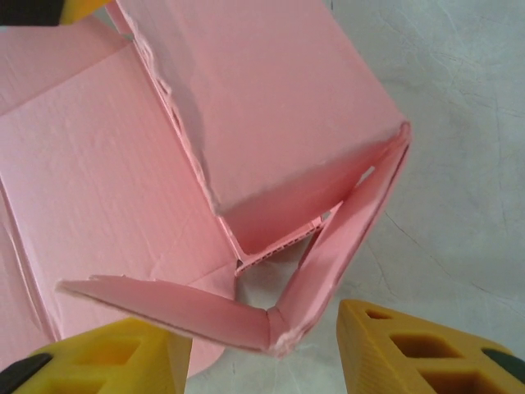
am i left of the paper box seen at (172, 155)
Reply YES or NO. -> NO
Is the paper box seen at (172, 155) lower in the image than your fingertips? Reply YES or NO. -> NO
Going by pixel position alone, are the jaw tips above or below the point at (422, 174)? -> below
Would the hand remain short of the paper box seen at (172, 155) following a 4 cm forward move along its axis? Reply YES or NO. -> YES
